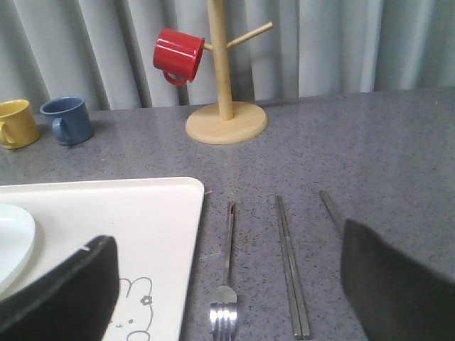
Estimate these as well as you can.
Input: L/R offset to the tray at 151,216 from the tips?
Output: 9.9cm to the left
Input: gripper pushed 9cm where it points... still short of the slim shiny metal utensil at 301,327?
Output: yep
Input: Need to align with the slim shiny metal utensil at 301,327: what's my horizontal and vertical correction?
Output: 6.2cm to the right, 17.0cm down
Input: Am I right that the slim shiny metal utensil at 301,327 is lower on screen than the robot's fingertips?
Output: yep
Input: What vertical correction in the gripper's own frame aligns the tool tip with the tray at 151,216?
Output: 14.9cm down
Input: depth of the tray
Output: 44.3cm
